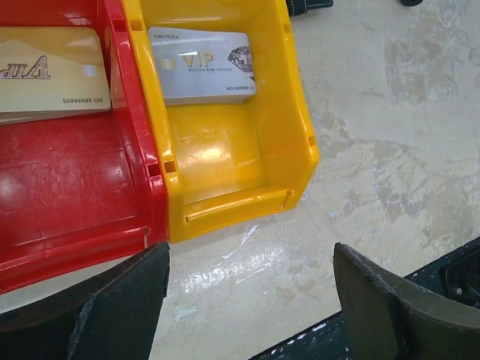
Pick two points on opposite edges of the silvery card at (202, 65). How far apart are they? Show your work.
True span ≈ 5.7 cm
Edges: (201, 30), (204, 102)
Span in the image = √((204 - 201)² + (102 - 30)²) = 72 px
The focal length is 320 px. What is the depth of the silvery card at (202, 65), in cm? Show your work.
Distance from the camera = focal length · true span / span in the image = 320 · 5.7 / 72 = 25.3 cm
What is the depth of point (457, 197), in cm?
46.5
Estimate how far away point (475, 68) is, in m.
0.489
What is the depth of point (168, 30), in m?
0.252
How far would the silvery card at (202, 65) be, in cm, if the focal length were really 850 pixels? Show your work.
Distance from the camera = focal length · true span / span in the image = 850 · 5.7 / 72 = 67.3 cm
